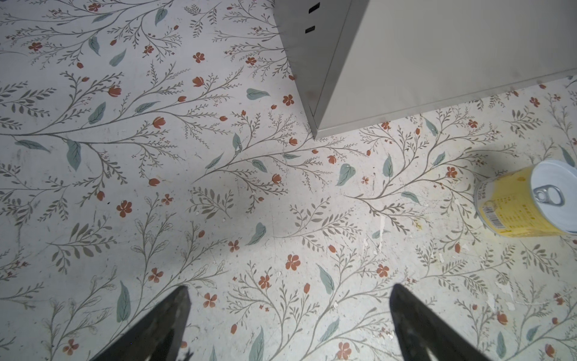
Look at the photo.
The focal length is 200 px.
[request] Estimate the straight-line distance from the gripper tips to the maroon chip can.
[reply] not in the image
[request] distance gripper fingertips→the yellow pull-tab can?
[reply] 28.2cm
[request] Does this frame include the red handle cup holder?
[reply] no
